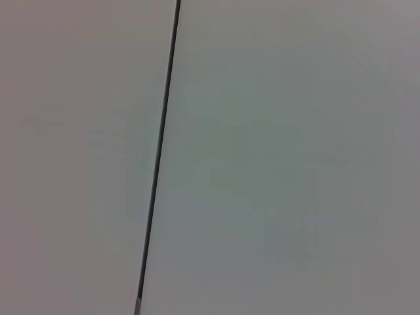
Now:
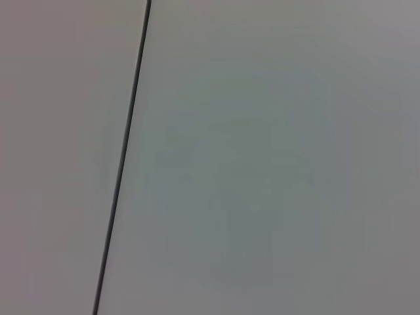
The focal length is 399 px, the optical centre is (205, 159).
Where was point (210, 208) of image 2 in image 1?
[246, 187]
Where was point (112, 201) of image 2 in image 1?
[151, 183]
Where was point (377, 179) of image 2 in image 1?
[411, 155]
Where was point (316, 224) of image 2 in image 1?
[351, 200]
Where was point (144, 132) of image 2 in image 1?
[180, 116]
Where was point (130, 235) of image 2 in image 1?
[170, 214]
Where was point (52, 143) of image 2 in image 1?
[94, 129]
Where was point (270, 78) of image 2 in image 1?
[301, 59]
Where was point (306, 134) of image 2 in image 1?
[339, 113]
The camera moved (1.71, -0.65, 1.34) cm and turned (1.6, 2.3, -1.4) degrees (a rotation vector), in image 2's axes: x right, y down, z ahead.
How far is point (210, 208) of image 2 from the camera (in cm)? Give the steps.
Match in image 1: (246, 187)
Lens distortion: small
Corrected for the turn = (246, 187) rotated by (-1.6, -2.3, 1.4) degrees = (229, 199)
Parallax in x = 229 - 210 = 19 px
Pixels from centre = 229 - 205 = 24 px
Depth = (focal length * move right - pixels from centre * move ahead) / parallax = (399 * 1.71 - 24 * 1.34) / 19 = (682.29 - 32.16) / 19 = 650.13 / 19 = 34.2 cm
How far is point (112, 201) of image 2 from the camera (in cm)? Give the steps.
Match in image 1: (151, 183)
Lens distortion: small
Corrected for the turn = (151, 183) rotated by (-1.6, -2.3, 1.4) degrees = (134, 193)
Parallax in x = 134 - 112 = 22 px
Pixels from centre = 134 - 205 = -71 px
Depth = (focal length * move right - pixels from centre * move ahead) / parallax = (399 * 1.71 - (-71) * 1.34) / 22 = (682.29 - (-95.14)) / 22 = 777.43 / 22 = 35.3 cm
